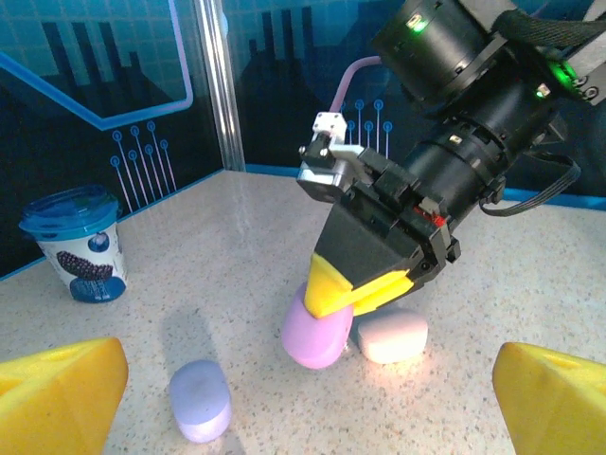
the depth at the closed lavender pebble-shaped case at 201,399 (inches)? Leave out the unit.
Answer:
10.0
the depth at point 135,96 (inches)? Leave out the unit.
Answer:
25.3
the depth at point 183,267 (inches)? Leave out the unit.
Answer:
18.2
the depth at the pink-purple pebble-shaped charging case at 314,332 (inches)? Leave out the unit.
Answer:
9.3
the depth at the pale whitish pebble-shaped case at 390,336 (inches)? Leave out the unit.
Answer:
11.8
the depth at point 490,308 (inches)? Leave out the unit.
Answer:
13.8
